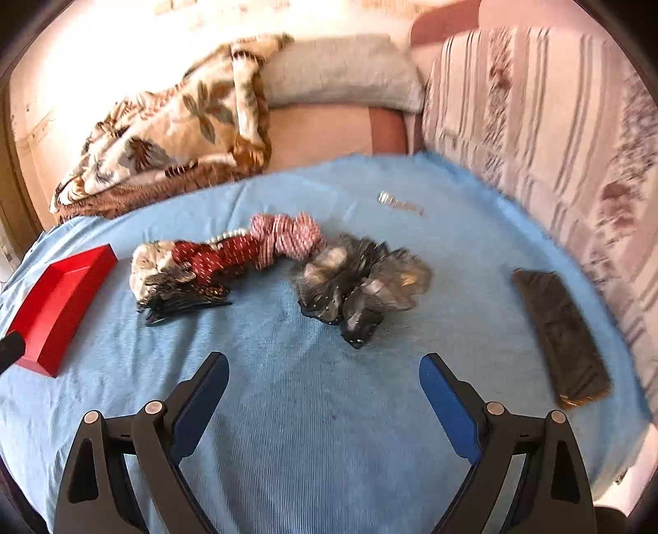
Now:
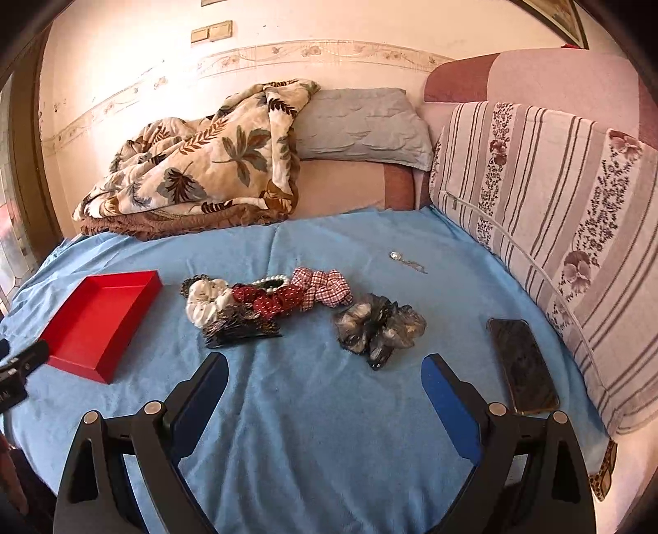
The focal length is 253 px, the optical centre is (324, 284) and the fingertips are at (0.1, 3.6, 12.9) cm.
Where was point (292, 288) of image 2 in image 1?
[244, 238]
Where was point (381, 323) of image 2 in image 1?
[363, 274]
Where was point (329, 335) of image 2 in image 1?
[292, 298]
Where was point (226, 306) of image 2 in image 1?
[160, 269]
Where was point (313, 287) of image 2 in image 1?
[273, 236]
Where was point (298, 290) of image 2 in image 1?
[251, 240]
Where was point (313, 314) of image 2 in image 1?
[274, 271]
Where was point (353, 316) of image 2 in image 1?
[320, 266]
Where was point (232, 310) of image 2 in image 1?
[164, 273]
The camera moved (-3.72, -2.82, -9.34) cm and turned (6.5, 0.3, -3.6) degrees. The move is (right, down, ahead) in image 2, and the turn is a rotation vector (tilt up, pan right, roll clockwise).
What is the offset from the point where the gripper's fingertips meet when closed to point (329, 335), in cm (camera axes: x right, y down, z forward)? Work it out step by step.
In image 1: (292, 298)
Lens distortion: small
Without the rotation = (292, 298) rotated by (-6.5, -0.3, 3.6) degrees = (289, 325)
Parallax in x = 289 - 329 = -40 px
Pixels from centre = 289 - 324 = -35 px
Depth = (focal length · move right - pixels from centre · move ahead) / parallax = (253 · (-3.72) - (-35) · (-9.34)) / (-40) = (-941.16 - 326.9) / (-40) = -1268.06 / (-40) = 31.7 cm
Right of the camera ≈ 0.6 cm
Down from the camera ≈ 6.6 cm
Offset = (right, down, depth) - fingertips = (0.6, 6.6, 31.7) - (0.1, 3.6, 12.9) = (0.5, 3.0, 18.8) cm
Between the fingers? no
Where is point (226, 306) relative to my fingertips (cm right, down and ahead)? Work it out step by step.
In image 1: (160, 269)
Lens distortion: too large to triangulate
Depth by eye ≈ 30.3 cm
Right of the camera ≈ -12.4 cm
Down from the camera ≈ 2.8 cm
Offset = (right, down, depth) - fingertips = (-12.4, 2.8, 30.3) - (0.1, 3.6, 12.9) = (-12.5, -0.8, 17.4) cm
Between the fingers? no
